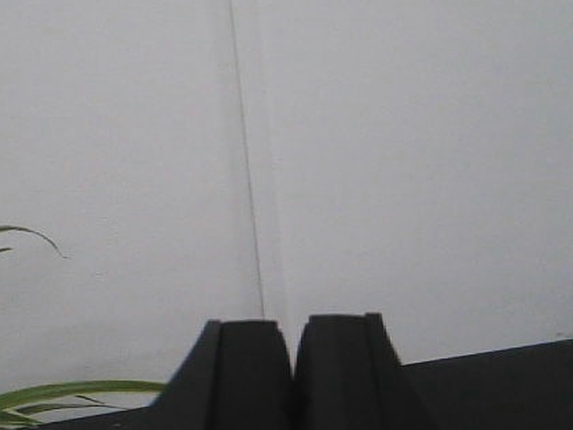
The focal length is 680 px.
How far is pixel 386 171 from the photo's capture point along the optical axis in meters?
0.771

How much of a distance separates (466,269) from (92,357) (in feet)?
1.483

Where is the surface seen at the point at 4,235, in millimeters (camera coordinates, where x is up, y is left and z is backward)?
(-22, 299, -726)

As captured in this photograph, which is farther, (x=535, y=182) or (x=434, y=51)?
(x=535, y=182)

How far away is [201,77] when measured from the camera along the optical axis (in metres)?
0.707

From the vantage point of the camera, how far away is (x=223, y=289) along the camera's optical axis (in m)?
0.780

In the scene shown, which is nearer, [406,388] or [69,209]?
[406,388]

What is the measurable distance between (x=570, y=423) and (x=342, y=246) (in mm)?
302

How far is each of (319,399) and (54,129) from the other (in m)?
0.662

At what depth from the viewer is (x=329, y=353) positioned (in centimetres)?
10.4

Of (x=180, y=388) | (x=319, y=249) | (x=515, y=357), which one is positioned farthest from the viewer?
(x=515, y=357)

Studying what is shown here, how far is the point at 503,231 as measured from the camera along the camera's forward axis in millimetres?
818

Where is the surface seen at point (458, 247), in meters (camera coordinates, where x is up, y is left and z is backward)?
(-0.040, -0.207, -0.814)

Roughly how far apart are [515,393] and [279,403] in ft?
2.445

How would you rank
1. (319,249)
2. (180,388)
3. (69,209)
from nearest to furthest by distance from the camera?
(180,388)
(69,209)
(319,249)

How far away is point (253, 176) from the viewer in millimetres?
746

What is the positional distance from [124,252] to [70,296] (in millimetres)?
77

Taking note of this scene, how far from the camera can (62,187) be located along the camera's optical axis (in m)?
0.717

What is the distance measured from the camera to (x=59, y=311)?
0.757 meters

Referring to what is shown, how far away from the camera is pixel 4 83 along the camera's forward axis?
679 millimetres

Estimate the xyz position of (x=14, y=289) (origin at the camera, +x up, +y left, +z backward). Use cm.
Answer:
(-8.0, 29.4, -74.1)

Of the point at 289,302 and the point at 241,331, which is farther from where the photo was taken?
the point at 289,302

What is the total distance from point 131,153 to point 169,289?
0.162 m
